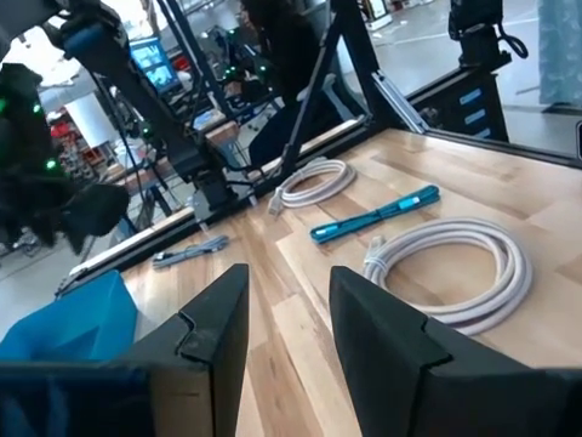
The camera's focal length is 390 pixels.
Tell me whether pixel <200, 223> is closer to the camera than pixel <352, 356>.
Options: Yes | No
No
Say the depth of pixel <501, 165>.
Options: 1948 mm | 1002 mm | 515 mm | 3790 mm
515 mm
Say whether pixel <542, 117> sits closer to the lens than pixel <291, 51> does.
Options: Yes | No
No
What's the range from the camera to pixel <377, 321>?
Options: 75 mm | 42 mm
75 mm
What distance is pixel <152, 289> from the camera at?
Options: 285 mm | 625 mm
625 mm
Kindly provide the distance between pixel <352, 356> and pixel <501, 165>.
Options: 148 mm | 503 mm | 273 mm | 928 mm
503 mm
